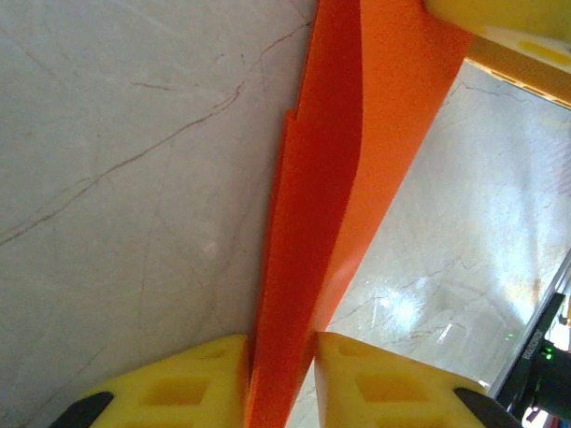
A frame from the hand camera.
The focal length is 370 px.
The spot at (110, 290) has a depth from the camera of 0.067 metres.
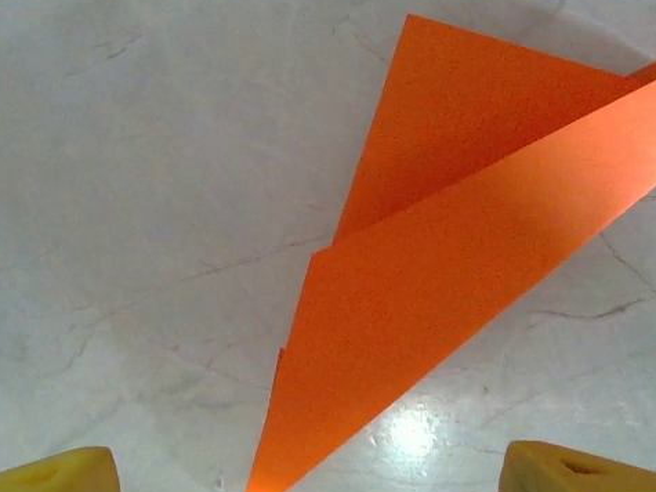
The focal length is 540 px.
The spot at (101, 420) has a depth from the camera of 0.227 metres.
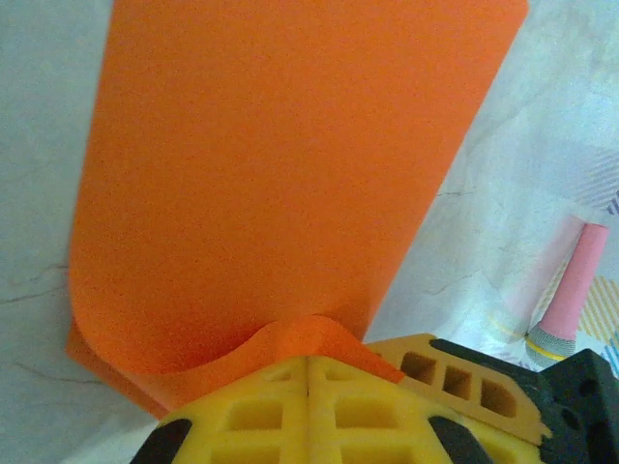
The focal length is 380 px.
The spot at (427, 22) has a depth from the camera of 0.089 metres.
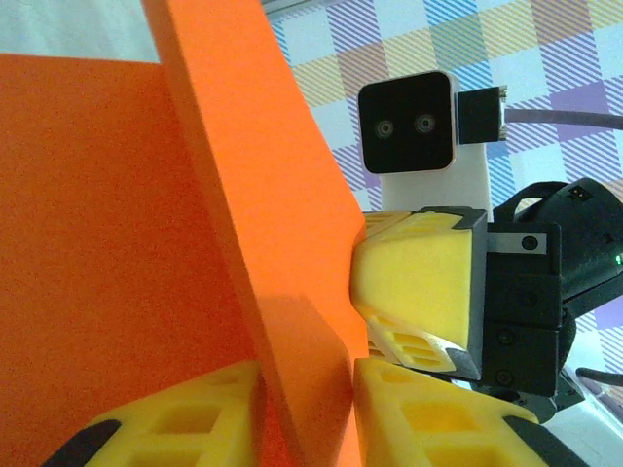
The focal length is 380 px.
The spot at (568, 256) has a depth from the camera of 0.202 metres.
